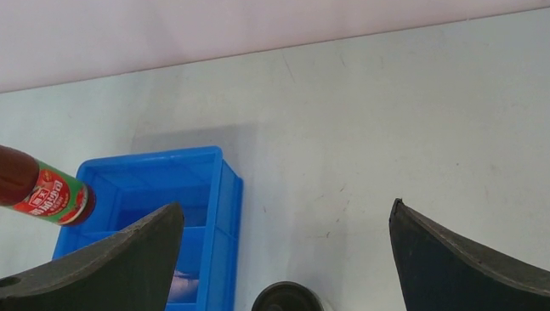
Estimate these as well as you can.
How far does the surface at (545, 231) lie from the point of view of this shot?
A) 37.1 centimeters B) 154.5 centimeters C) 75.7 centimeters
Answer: A)
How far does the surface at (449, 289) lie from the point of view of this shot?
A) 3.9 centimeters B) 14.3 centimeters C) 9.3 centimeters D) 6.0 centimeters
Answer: C)
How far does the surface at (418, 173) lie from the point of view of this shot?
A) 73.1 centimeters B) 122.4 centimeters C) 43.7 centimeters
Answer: C)
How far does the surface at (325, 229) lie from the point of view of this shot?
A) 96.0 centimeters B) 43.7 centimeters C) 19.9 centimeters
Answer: B)
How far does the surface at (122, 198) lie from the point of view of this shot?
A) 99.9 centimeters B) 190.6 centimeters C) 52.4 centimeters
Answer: C)
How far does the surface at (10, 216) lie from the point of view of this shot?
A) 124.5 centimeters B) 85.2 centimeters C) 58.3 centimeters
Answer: C)
